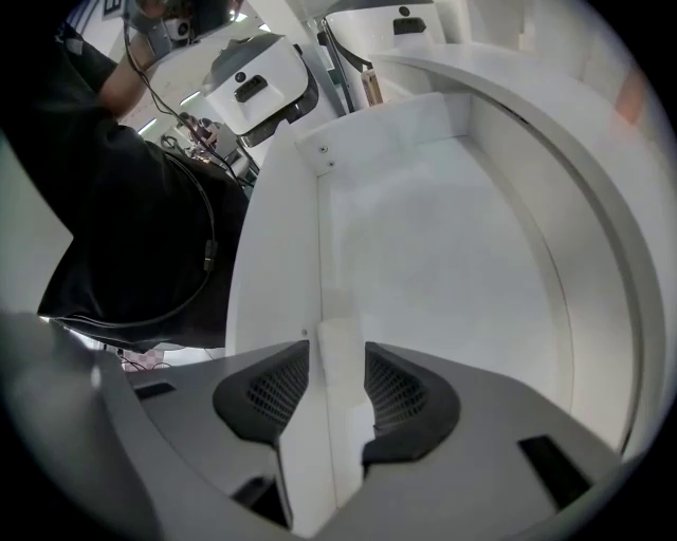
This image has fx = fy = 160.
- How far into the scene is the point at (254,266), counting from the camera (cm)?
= 11.9
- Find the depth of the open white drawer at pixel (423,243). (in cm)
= 17.0
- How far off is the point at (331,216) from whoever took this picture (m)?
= 0.236
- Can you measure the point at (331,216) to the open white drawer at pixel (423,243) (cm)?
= 13.7
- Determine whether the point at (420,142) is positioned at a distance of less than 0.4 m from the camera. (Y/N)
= Y
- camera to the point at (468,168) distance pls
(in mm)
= 160
